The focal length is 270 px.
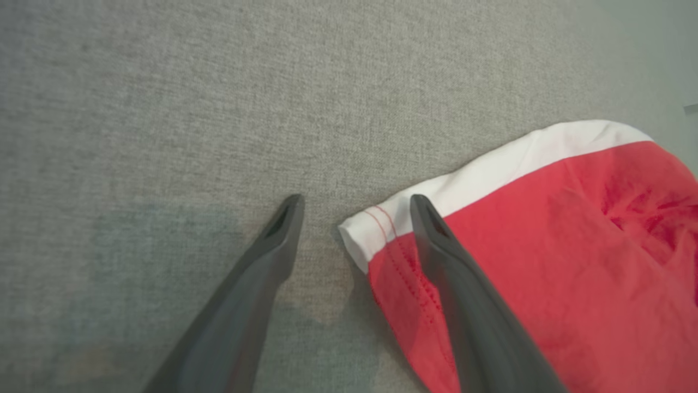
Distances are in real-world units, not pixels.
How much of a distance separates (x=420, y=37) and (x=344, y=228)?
4.18 inches

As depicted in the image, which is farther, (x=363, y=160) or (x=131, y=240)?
(x=363, y=160)

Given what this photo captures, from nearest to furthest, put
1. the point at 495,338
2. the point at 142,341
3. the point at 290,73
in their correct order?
1. the point at 495,338
2. the point at 142,341
3. the point at 290,73

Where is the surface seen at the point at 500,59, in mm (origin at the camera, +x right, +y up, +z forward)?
(93, 78, 160)

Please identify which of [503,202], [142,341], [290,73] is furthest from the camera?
[503,202]

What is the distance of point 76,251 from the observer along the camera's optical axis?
7.2 cm

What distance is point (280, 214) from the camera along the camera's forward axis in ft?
0.292

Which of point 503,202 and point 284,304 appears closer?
point 284,304

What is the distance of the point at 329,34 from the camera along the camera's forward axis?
0.113 meters

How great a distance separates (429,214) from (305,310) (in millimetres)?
56

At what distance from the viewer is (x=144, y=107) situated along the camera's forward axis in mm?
83

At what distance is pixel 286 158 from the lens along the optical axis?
0.098 meters

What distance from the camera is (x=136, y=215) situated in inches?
3.11

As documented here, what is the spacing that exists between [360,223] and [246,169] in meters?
0.044

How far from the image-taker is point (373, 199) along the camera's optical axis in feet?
0.365

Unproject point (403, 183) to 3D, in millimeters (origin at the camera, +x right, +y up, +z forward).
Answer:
(24, 2, 118)

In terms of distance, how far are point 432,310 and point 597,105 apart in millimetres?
234

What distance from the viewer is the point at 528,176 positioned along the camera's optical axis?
14.3 cm

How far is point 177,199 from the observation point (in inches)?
3.30

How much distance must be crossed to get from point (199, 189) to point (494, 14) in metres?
0.198

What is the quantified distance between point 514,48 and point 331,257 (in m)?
0.176

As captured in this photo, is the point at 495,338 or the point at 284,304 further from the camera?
the point at 284,304

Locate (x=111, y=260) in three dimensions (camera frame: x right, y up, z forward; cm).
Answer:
(-6.9, -2.1, 7.6)
